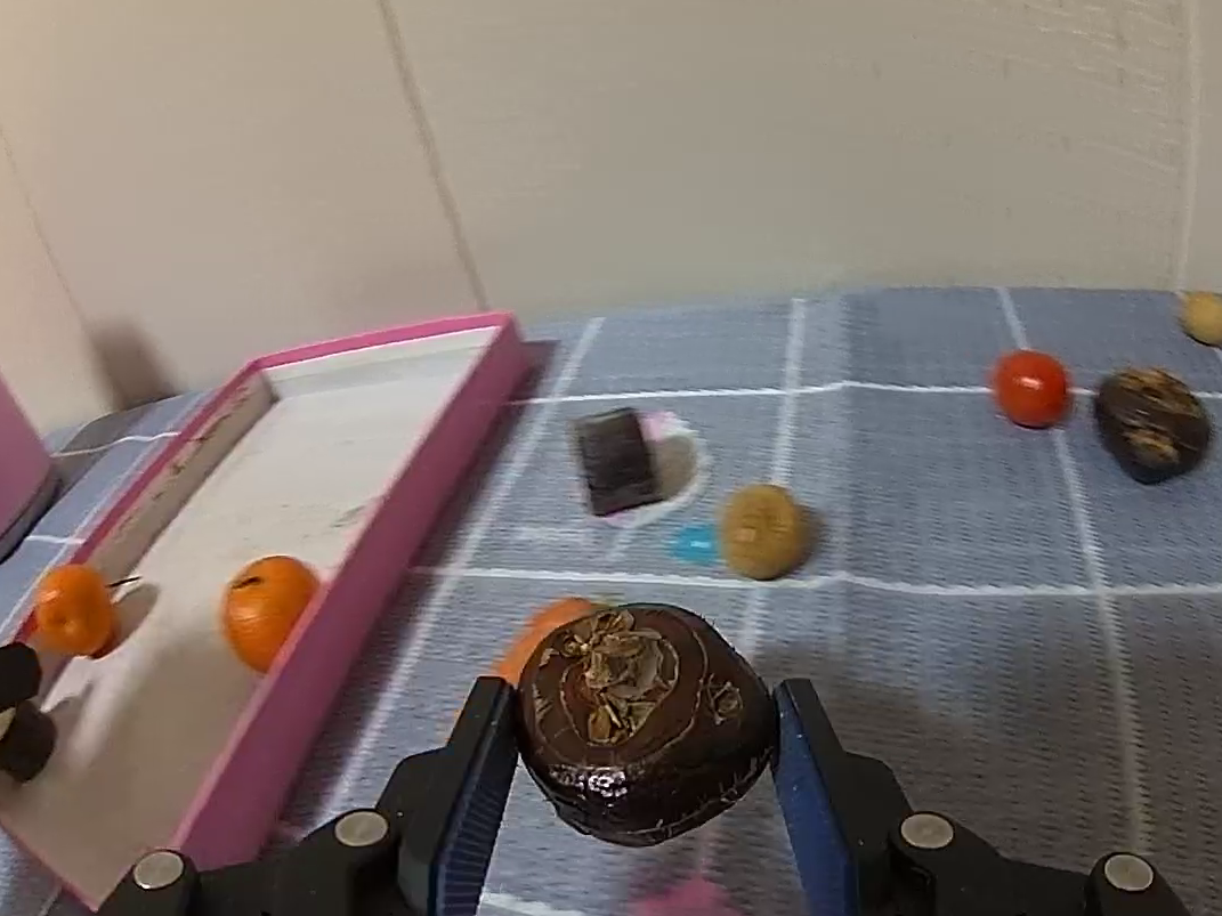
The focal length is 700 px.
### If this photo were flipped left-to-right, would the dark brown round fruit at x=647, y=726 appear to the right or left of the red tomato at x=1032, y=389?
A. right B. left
A

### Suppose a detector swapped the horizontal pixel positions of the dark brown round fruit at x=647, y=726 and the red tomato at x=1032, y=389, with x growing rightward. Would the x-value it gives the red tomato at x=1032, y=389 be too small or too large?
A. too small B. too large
A

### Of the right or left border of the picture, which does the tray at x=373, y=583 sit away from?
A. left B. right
B

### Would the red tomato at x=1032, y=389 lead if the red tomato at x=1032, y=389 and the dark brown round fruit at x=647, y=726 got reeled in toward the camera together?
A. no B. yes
A

